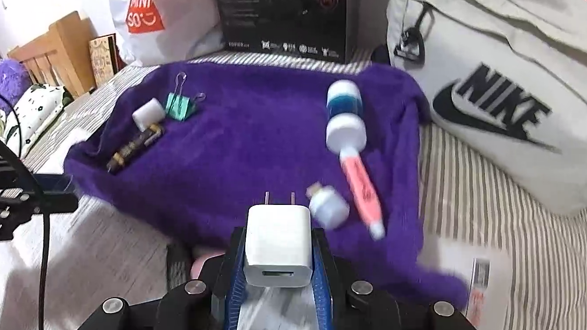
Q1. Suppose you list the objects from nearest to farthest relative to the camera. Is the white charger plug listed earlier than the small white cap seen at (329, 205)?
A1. yes

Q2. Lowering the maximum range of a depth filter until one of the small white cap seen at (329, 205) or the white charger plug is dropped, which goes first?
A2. the small white cap

